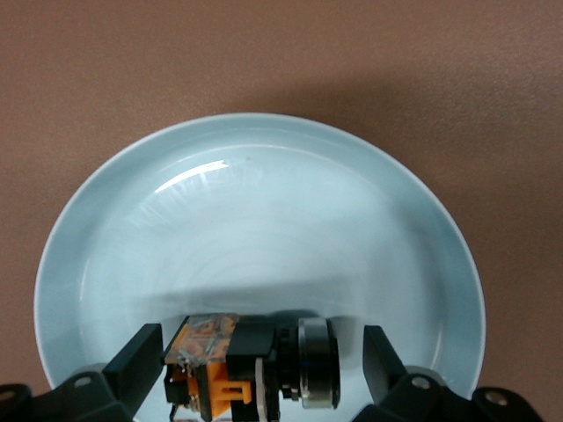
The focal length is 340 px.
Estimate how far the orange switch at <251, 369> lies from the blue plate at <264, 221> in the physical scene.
5.8 cm

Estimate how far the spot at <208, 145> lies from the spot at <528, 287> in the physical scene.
15.1 cm

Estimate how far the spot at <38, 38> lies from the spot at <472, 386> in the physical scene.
22.5 cm

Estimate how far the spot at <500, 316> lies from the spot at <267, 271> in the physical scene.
10.7 cm

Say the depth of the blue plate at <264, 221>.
14.4 cm

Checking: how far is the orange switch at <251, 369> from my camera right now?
12.4 cm

